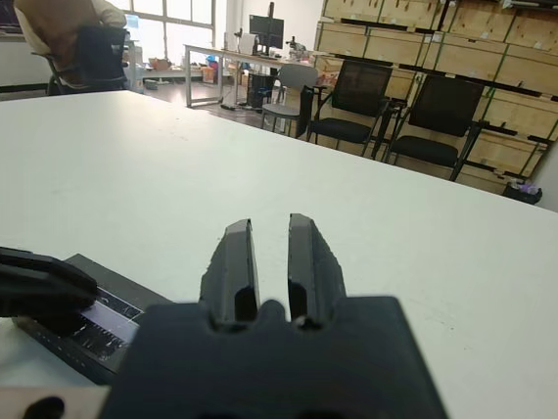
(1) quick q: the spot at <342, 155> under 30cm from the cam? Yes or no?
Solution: No
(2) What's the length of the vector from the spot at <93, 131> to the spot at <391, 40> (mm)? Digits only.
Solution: 2644
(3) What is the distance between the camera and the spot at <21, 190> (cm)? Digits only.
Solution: 33.1
